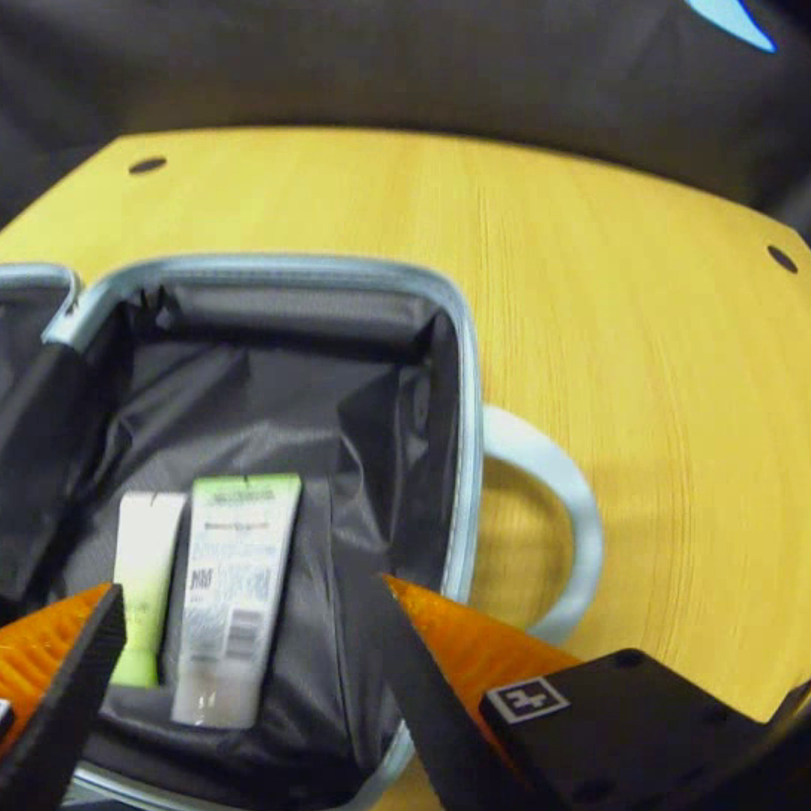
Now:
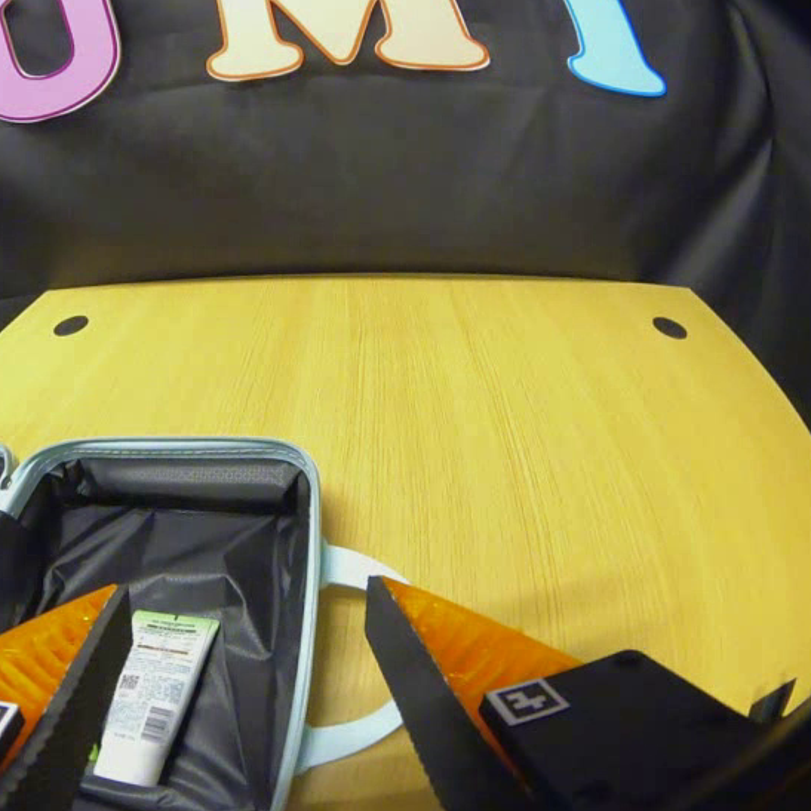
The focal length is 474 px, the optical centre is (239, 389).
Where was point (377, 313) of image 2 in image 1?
[495, 178]
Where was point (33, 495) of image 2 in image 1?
[103, 326]
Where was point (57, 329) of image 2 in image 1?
[130, 170]
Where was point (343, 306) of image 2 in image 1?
[457, 167]
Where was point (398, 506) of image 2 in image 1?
[534, 376]
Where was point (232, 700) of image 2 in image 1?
[335, 607]
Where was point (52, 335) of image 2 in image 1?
[125, 175]
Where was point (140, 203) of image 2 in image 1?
[233, 48]
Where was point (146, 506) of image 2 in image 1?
[238, 344]
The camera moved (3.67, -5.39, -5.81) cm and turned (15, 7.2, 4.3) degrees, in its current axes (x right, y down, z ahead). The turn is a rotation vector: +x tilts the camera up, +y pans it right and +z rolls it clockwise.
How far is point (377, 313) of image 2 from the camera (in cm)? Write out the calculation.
In image 1: (495, 178)
Lens distortion: too large to triangulate
Estimated depth ≈ 56.9 cm
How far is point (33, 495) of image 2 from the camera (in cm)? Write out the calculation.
In image 1: (103, 326)
Lens distortion: too large to triangulate
Estimated depth ≈ 33.3 cm
